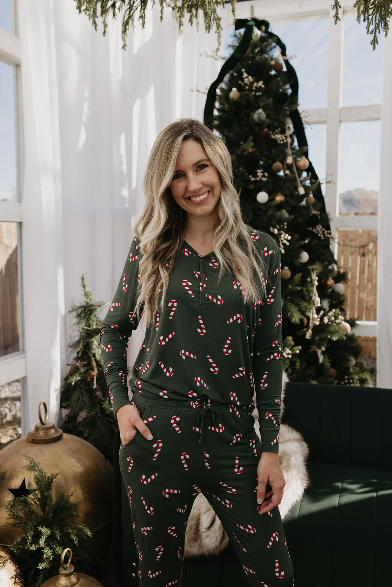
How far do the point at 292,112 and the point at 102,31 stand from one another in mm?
1075

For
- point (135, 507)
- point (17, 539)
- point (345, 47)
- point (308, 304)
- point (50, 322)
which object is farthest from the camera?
point (345, 47)

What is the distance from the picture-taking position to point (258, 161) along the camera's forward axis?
8.21 feet

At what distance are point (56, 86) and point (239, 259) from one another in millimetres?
1412

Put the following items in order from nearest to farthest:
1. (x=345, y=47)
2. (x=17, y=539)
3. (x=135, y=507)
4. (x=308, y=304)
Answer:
(x=135, y=507)
(x=17, y=539)
(x=308, y=304)
(x=345, y=47)

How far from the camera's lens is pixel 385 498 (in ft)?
5.73

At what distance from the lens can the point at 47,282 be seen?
2.05 metres

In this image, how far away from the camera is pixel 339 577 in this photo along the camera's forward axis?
1.59m

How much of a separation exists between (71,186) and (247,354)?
1463mm

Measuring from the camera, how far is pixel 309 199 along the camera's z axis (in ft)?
8.29

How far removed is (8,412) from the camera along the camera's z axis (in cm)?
214

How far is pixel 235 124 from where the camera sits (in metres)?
2.51

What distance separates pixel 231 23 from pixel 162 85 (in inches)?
28.5

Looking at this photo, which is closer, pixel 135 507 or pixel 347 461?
pixel 135 507

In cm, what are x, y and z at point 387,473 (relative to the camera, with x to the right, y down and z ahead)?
(81, 77, 200)

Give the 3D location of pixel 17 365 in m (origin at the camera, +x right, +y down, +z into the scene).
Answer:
(-0.80, 0.32, 2.11)

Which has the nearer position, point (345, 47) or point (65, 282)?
point (65, 282)

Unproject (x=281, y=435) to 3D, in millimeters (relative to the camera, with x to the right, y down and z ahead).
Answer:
(372, 620, 2055)

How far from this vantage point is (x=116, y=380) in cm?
131

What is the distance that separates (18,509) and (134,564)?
52cm

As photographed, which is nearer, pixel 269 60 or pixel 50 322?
pixel 50 322

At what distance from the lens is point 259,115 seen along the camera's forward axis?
239 cm

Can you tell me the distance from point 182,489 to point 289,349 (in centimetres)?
134
